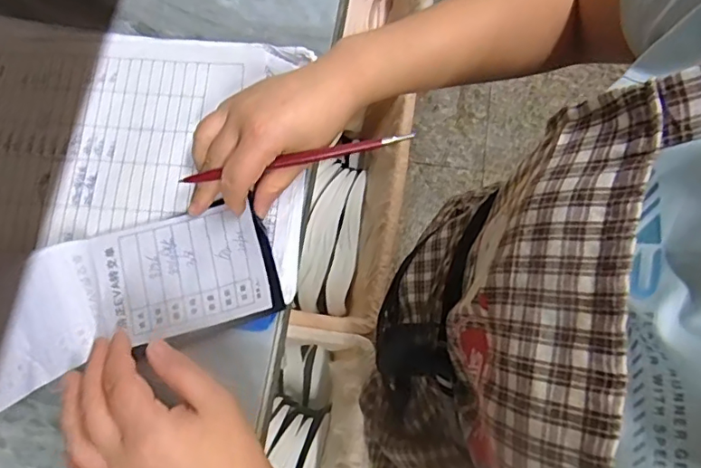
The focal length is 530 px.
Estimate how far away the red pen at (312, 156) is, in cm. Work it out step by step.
Opposite edges: (183, 182), (413, 138)
Physical size across the view ≈ 16.4 cm
Size in the image = √((413 − 183)² + (182 − 138)²) = 234 px
Distance = focal length × physical size ÷ size in the image = 530 × 16.4 ÷ 234 = 37.1 cm
